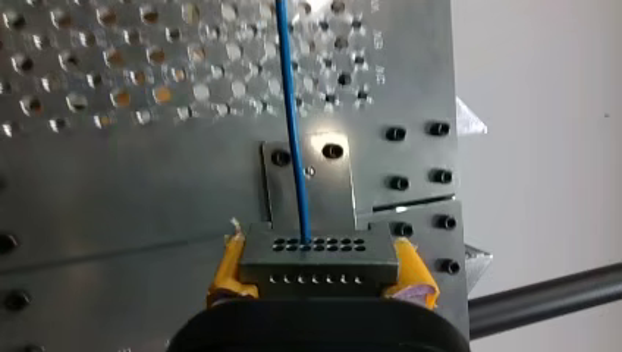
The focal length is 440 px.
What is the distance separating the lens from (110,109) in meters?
0.222

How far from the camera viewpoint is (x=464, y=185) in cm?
32.0

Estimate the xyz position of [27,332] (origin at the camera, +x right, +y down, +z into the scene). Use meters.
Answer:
(-0.144, 0.073, 0.223)

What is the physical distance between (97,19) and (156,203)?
0.094 meters

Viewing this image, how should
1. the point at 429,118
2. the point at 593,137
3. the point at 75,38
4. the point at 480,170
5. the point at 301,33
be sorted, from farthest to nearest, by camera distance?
the point at 593,137 > the point at 480,170 > the point at 429,118 > the point at 301,33 > the point at 75,38

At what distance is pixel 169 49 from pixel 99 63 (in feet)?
0.113

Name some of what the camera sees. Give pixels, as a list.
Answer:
- connector [319, 257]

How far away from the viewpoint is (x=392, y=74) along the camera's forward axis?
262 millimetres

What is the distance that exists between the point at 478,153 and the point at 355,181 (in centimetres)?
11.0

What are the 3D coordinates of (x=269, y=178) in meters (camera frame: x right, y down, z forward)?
(-0.024, -0.006, 0.244)

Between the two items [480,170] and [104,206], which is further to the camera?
[480,170]

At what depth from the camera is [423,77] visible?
26.7cm

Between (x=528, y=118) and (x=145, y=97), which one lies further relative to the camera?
(x=528, y=118)

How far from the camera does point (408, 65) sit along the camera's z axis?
26.4cm

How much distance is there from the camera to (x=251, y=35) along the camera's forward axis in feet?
0.777

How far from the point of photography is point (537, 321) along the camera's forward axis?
13.89 inches

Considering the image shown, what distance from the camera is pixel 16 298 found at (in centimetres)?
22.0

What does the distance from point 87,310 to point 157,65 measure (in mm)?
131
